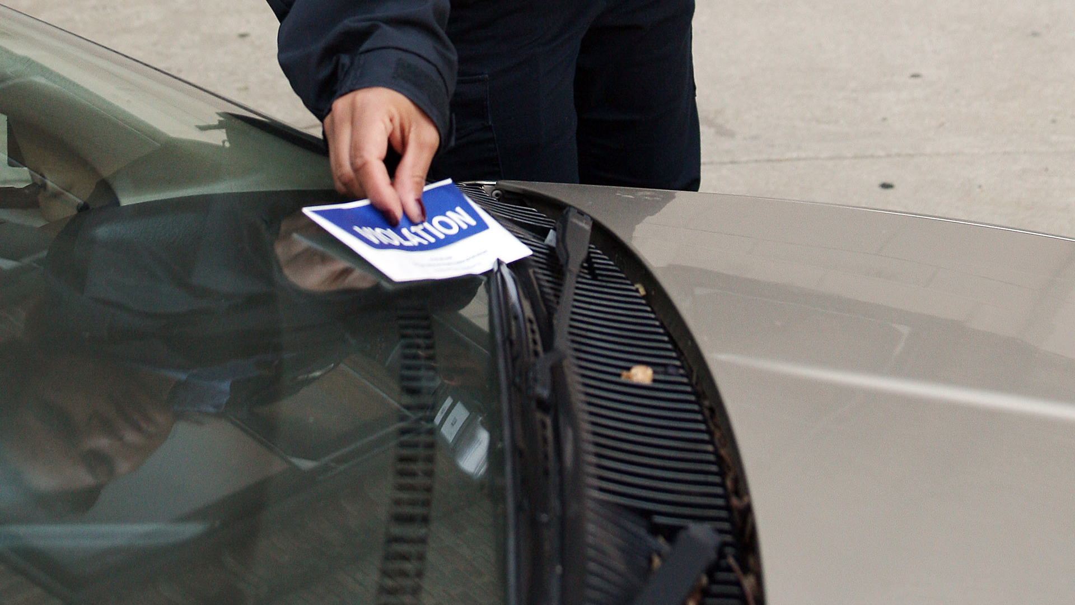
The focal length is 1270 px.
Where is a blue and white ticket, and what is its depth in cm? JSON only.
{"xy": [427, 240], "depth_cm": 95.2}
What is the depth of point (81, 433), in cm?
75.4
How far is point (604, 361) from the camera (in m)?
0.824
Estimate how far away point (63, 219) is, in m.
0.919
